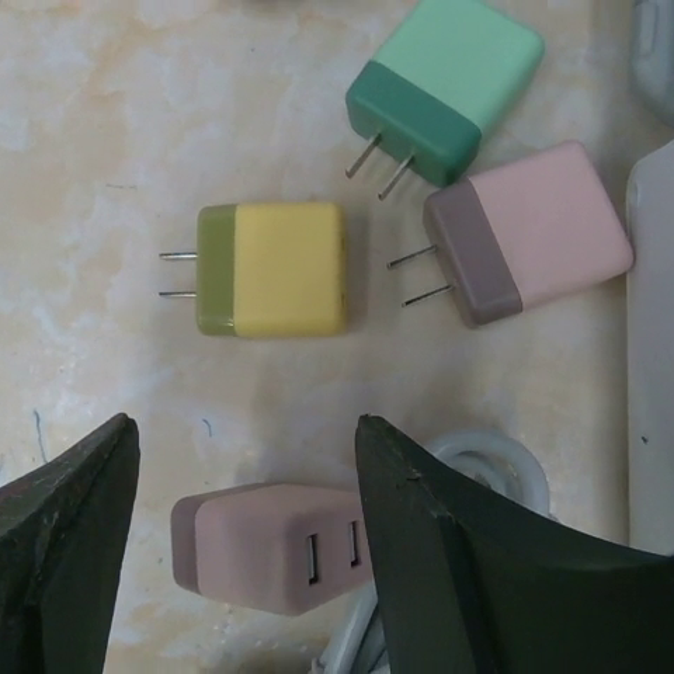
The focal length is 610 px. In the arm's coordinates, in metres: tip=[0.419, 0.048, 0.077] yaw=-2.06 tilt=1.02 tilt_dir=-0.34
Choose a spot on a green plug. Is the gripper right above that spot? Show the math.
Green plug: at (443, 80)
Going straight down, the gripper lands at: (294, 424)
Offset right in the picture: about 0.050 m
Offset up in the picture: about 0.098 m
Picture right, in the arm's axes = (cos(yaw), sin(yaw)) = (cos(-2.06), sin(-2.06)) = (-0.470, -0.883)
Picture up, in the arm's axes = (-sin(yaw), cos(yaw)) = (0.883, -0.470)
Move = offset right * picture right + offset up * picture up = 0.050 * (-0.470, -0.883) + 0.098 * (0.883, -0.470) = (0.063, -0.090) m
New position = tip + move = (0.419, 0.048) + (0.063, -0.090) = (0.482, -0.042) m
Distance to move = sqrt(0.063^2 + (-0.090)^2) = 0.110 m
Lined up (within 0.02 m)? 0.110 >= 0.02, so no
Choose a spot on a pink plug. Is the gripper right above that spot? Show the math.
Pink plug: at (525, 228)
Going straight down, the gripper lands at: (294, 424)
Offset right in the picture: about 0.070 m
Offset up in the picture: about 0.053 m
Picture right, in the arm's axes = (cos(yaw), sin(yaw)) = (cos(-2.06), sin(-2.06)) = (-0.470, -0.883)
Picture up, in the arm's axes = (-sin(yaw), cos(yaw)) = (0.883, -0.470)
Move = offset right * picture right + offset up * picture up = 0.070 * (-0.470, -0.883) + 0.053 * (0.883, -0.470) = (0.014, -0.087) m
New position = tip + move = (0.419, 0.048) + (0.014, -0.087) = (0.433, -0.039) m
Distance to move = sqrt(0.014^2 + (-0.087)^2) = 0.088 m
Lined up (within 0.02 m)? 0.088 >= 0.02, so no
